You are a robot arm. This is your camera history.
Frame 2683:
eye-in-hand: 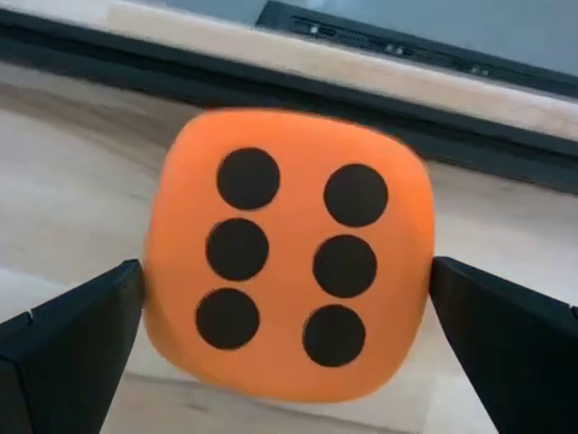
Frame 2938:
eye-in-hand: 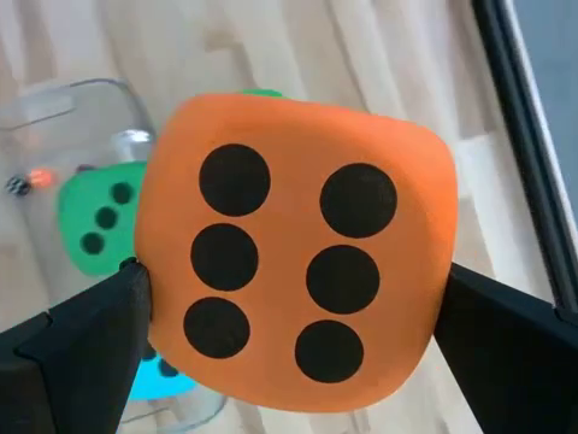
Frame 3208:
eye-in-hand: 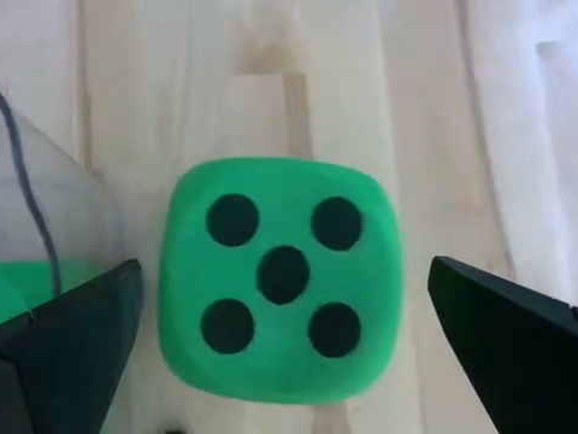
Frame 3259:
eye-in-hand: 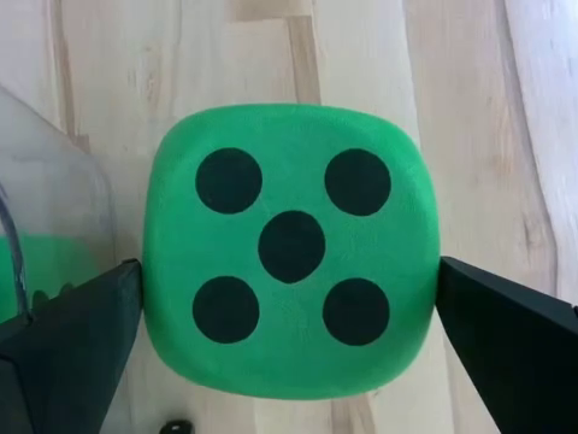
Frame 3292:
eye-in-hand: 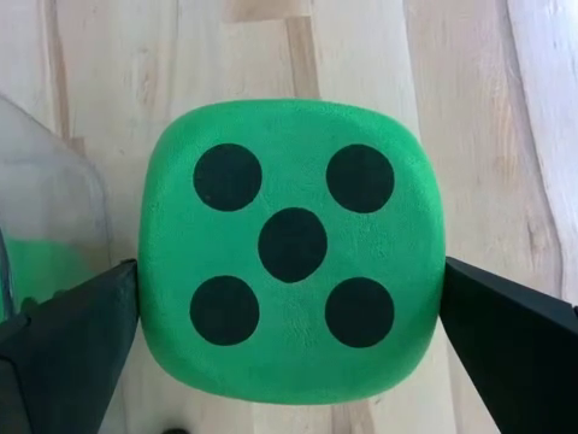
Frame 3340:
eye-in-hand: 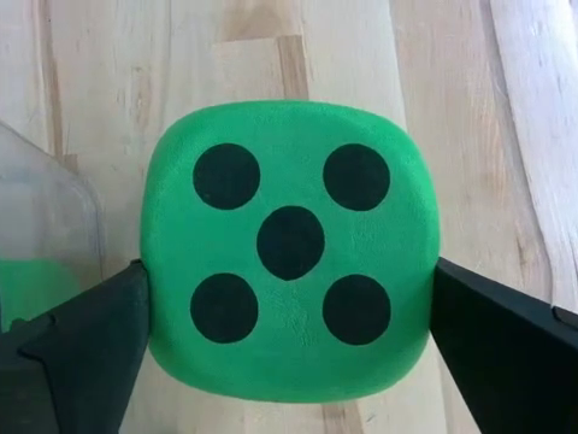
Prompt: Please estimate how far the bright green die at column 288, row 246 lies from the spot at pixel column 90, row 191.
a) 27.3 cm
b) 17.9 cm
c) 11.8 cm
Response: c

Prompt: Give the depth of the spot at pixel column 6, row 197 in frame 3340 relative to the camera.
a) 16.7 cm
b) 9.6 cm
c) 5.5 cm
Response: a

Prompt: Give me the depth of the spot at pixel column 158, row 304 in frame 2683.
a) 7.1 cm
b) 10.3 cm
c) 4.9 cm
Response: b

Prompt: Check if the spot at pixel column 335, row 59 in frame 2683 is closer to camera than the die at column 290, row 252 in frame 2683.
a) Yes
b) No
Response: b

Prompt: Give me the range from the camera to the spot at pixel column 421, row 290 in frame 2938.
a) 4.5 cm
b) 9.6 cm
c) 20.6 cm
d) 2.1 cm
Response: b

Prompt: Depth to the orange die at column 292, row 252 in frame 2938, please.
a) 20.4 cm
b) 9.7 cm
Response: b

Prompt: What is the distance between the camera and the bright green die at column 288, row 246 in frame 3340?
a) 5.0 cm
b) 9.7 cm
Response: b

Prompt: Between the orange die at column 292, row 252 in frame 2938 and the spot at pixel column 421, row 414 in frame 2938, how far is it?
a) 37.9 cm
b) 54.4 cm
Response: a

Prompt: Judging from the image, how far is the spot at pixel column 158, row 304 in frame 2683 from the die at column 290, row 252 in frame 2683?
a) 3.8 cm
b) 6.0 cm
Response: a

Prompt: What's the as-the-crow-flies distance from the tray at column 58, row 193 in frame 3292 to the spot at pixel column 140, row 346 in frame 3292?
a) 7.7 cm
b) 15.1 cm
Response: a

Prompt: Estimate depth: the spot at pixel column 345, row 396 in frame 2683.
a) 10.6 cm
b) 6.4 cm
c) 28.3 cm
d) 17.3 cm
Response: a

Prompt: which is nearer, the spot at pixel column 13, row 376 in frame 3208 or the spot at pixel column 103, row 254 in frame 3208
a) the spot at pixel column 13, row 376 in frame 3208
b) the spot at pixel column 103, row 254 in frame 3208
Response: a

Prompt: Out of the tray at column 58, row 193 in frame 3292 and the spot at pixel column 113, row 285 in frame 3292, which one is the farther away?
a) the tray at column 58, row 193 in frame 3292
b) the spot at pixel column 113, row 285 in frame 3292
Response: a

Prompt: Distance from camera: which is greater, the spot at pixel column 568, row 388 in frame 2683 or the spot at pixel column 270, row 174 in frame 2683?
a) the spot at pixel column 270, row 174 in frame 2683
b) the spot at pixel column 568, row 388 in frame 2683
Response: a

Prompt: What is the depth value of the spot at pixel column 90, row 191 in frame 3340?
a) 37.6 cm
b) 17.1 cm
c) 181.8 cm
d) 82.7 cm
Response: b

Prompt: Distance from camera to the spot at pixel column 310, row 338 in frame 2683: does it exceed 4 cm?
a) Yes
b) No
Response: a

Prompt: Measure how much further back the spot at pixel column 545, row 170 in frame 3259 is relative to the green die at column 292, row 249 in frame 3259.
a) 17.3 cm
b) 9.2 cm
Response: b

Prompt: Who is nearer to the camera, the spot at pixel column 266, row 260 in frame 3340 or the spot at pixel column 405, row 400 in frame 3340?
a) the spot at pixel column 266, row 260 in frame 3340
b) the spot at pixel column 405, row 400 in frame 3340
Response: a

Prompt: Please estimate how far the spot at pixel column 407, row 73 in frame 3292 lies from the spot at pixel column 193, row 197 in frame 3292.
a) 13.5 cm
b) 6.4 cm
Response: a

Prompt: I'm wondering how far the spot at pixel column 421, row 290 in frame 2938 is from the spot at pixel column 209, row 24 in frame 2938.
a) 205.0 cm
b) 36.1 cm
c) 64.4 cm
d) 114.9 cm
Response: b

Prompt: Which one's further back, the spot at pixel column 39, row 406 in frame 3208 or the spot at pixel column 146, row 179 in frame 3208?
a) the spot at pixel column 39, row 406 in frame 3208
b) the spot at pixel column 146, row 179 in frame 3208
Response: b

